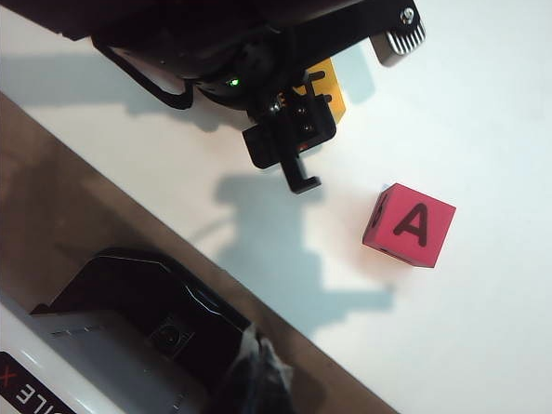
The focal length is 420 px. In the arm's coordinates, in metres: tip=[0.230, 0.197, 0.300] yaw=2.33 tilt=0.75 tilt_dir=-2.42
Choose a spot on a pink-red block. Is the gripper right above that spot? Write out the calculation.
Pink-red block: at (409, 225)
Spot straight below the gripper: (280, 295)
Gap right in the picture: about 0.099 m
Gap up in the picture: about 0.056 m
Picture right, in the arm's axes = (cos(yaw), sin(yaw)) = (cos(2.33), sin(2.33)) = (-0.688, 0.725)
Picture up, in the arm's axes = (-sin(yaw), cos(yaw)) = (-0.725, -0.688)
Move = gap right * picture right + gap up * picture up = 0.099 * (-0.688, 0.725) + 0.056 * (-0.725, -0.688) = (-0.109, 0.033) m
New position = tip + move = (0.230, 0.197) + (-0.109, 0.033) = (0.121, 0.230) m
Distance to move = sqrt((-0.109)^2 + 0.033^2) = 0.114 m
Lined up (within 0.02 m)? 0.114 >= 0.02, so no
